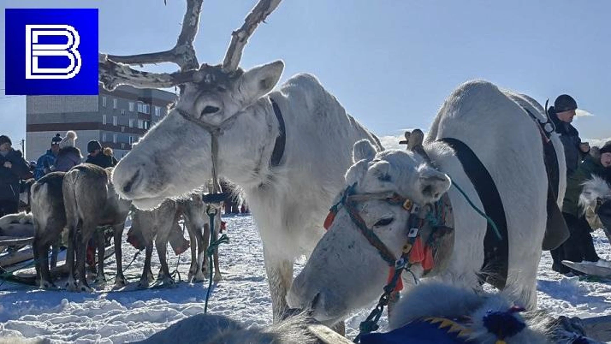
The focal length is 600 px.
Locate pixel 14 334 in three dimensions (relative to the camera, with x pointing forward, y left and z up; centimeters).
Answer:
(115, 56, -31)

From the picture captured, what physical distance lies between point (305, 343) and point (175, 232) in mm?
8632

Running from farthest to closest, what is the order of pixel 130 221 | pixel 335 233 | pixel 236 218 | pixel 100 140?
pixel 100 140 > pixel 236 218 > pixel 130 221 > pixel 335 233

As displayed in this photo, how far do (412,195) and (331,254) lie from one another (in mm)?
391

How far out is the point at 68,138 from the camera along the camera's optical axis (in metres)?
10.8

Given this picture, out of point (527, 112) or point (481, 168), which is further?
point (527, 112)

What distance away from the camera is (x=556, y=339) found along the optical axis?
4.02 ft

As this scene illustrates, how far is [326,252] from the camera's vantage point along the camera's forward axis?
206cm

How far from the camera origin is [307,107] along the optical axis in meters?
3.75

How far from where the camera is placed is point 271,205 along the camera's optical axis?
3510 millimetres

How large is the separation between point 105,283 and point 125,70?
202 inches

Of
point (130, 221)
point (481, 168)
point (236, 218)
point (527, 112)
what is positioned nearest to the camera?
point (481, 168)

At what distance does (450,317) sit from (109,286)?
7.34 meters

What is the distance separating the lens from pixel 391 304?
2145 mm

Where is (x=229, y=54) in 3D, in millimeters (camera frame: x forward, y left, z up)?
(3646, 461, 712)

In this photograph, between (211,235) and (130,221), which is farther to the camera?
(130,221)

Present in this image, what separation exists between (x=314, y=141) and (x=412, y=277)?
59.9 inches

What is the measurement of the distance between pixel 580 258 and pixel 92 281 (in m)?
6.68

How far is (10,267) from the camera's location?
8.82 meters

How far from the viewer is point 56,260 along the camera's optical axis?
847 centimetres

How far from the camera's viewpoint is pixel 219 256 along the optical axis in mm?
10820

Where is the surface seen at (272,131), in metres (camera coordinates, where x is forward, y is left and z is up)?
(3.50, 0.19, 0.23)

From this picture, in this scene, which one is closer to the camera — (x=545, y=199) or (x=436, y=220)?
(x=436, y=220)
